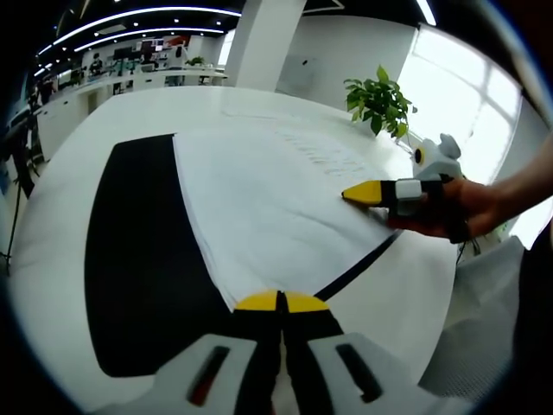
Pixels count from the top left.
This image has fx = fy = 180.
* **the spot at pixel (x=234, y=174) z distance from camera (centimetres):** 21
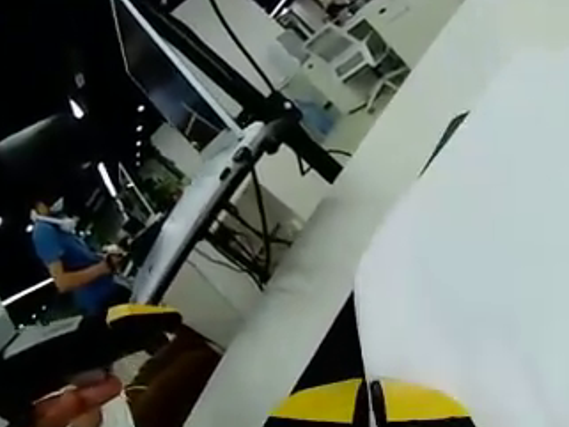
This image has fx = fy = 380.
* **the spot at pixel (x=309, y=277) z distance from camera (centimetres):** 37
